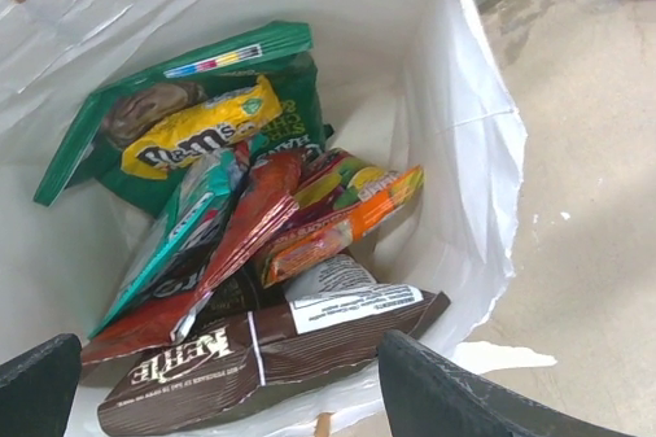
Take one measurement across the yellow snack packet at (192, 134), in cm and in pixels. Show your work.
Actual size ≈ 12.6 cm
Edge pixels: (122, 169), (274, 94)
Apparent size = √((274 − 122)² + (169 − 94)²) = 169 px
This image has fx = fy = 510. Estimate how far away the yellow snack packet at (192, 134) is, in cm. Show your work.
Distance = focal length × actual size / apparent size = 510 × 12.6 / 169 = 38.0 cm
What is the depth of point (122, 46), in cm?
25.3
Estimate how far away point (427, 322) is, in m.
0.23
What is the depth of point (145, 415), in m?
0.23
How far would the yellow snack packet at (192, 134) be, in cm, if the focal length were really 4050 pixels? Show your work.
Distance = focal length × actual size / apparent size = 4050 × 12.6 / 169 = 302.0 cm
